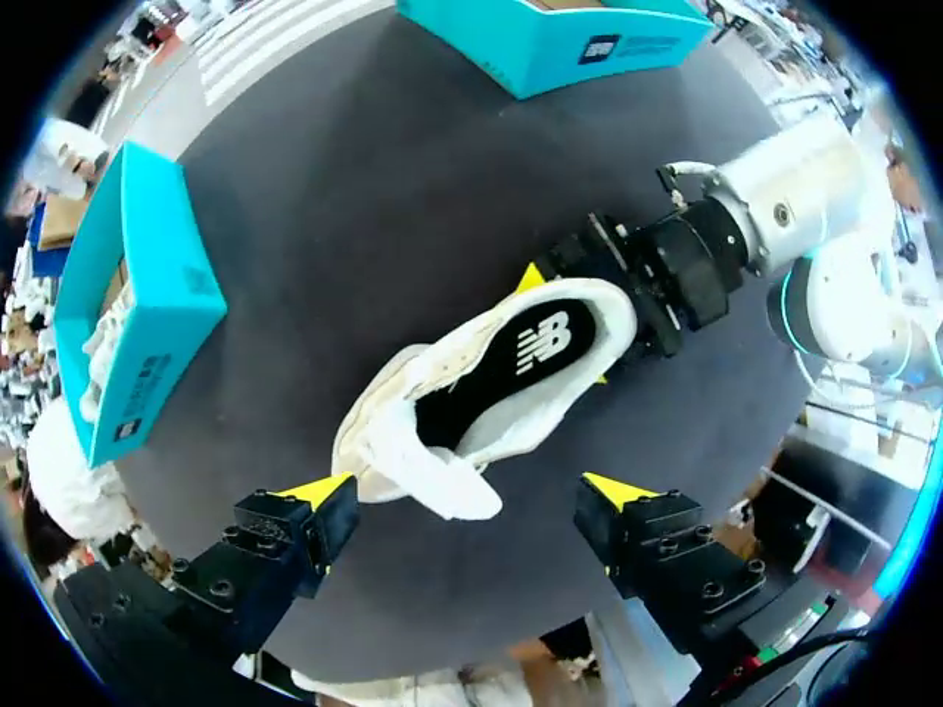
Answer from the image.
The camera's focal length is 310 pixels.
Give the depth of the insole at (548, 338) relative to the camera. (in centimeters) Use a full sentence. The camera sees the insole at (548, 338) at a depth of 25.1 cm.
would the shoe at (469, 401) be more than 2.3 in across yep
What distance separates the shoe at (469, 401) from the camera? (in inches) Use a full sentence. The distance between the lens and the shoe at (469, 401) is 10.6 in.
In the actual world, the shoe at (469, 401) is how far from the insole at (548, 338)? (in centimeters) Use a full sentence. Taking depth into account, the shoe at (469, 401) and the insole at (548, 338) are 8.7 cm apart.
